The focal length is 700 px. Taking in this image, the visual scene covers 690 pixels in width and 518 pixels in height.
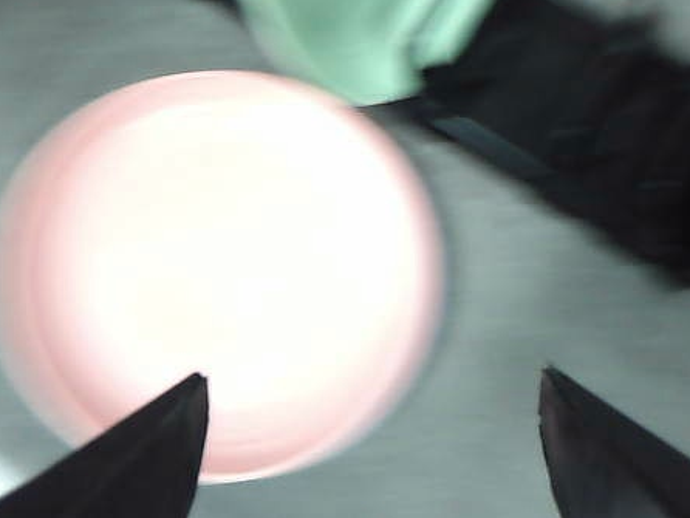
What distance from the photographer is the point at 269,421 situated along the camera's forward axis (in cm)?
35.0

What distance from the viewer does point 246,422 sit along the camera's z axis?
1.152ft

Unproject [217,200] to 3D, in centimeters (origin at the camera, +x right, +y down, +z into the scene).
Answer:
(-6.9, -3.2, 37.9)

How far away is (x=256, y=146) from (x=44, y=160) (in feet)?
0.375

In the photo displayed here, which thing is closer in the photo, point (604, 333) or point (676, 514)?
point (676, 514)

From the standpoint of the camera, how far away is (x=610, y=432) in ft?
0.314

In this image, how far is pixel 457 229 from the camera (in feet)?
1.235

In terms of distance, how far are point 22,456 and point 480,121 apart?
292 mm

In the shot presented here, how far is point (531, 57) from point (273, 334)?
21.1 centimetres

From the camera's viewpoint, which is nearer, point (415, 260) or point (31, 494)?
point (31, 494)

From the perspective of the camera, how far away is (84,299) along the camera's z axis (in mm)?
366

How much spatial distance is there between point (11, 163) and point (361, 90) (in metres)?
0.197

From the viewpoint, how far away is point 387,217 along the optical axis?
1.209ft

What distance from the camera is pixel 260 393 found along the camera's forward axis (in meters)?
0.355

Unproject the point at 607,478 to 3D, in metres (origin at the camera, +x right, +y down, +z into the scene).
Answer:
(0.035, 0.029, 0.093)

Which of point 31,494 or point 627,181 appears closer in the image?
point 31,494

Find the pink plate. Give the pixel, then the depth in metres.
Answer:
(214, 266), 0.372 metres

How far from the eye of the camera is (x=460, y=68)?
1.216ft
